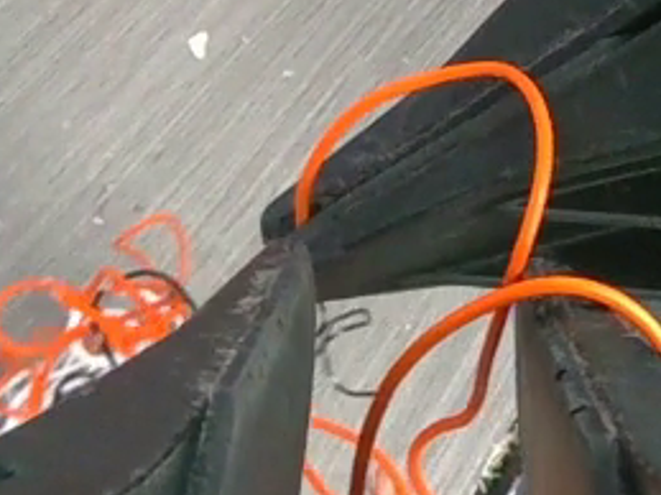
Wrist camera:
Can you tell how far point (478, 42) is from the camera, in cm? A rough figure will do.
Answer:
About 15 cm from the camera.
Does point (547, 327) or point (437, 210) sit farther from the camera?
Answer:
It would be point (437, 210).
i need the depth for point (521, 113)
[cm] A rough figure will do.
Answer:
It's about 14 cm away.
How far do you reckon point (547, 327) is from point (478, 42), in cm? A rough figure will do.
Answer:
Approximately 5 cm.
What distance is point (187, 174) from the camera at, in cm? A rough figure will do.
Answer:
That's 41 cm.
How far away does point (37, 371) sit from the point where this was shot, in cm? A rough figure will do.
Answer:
About 37 cm.
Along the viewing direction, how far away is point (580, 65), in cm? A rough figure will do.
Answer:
14 cm from the camera.
